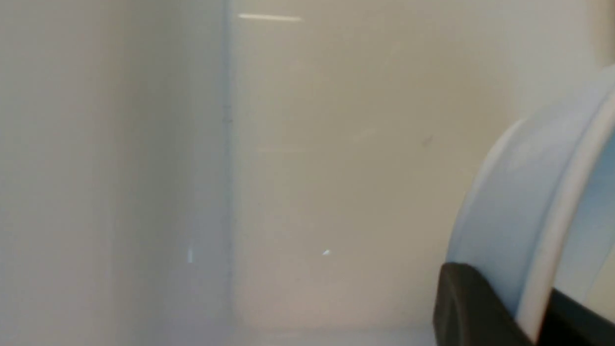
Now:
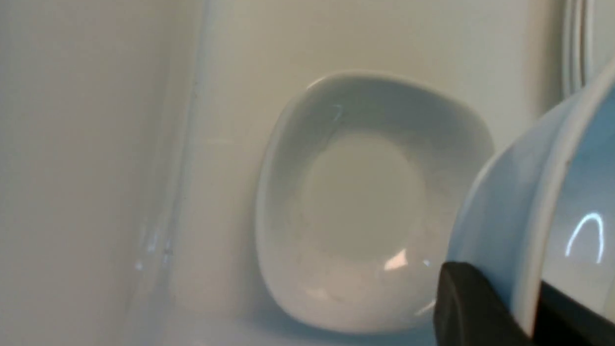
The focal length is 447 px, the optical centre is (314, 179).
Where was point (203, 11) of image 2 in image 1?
[229, 36]
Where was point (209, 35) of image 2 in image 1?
[238, 58]
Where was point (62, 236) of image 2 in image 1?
[128, 268]
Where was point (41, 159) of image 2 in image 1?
[101, 199]
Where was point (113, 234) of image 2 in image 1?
[172, 261]
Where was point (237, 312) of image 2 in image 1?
[299, 327]
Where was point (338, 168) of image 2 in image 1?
[385, 170]
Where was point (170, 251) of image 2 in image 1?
[227, 273]
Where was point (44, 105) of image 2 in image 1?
[98, 149]
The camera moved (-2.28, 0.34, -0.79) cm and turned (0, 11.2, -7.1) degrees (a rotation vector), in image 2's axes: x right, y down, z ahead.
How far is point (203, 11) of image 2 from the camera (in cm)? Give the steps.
In image 1: (229, 36)
Lens distortion: small
Without the rotation = (229, 36) rotated by (0, -11.2, 7.1) degrees = (154, 13)
Parallax in x = 154 - 203 = -49 px
Pixels from centre = 154 - 314 = -160 px
Depth = (focal length * move right - pixels from centre * move ahead) / parallax = (447 * (-2.28) - (-160) * (-0.79)) / (-49) = (-1019.16 - 126.4) / (-49) = -1145.56 / (-49) = 23.4 cm
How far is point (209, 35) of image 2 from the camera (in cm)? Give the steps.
In image 1: (238, 58)
Lens distortion: small
Without the rotation = (238, 58) rotated by (0, -11.2, 7.1) degrees = (161, 37)
Parallax in x = 161 - 209 = -48 px
Pixels from centre = 161 - 314 = -153 px
Depth = (focal length * move right - pixels from centre * move ahead) / parallax = (447 * (-2.28) - (-153) * (-0.79)) / (-48) = (-1019.16 - 120.87) / (-48) = -1140.03 / (-48) = 23.8 cm
